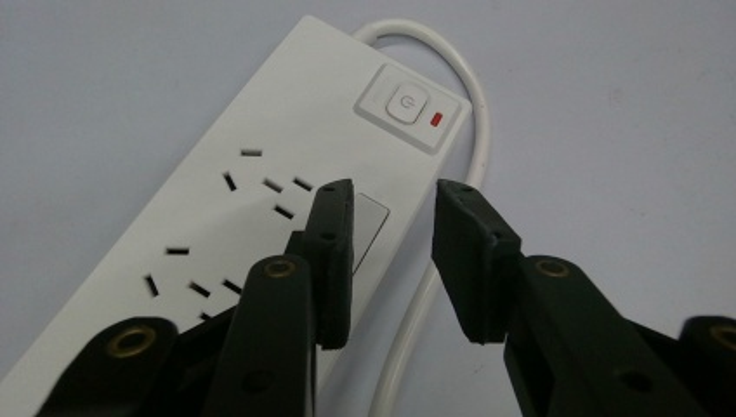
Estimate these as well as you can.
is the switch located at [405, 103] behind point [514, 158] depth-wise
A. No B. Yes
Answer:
A
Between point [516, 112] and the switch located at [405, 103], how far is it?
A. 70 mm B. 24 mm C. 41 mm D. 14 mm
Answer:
A
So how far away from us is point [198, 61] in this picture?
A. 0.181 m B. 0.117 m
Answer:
A
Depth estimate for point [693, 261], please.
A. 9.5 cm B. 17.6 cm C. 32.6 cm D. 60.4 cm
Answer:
B
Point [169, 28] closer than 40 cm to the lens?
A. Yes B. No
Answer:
A
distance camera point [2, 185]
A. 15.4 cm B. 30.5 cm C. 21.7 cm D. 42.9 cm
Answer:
A
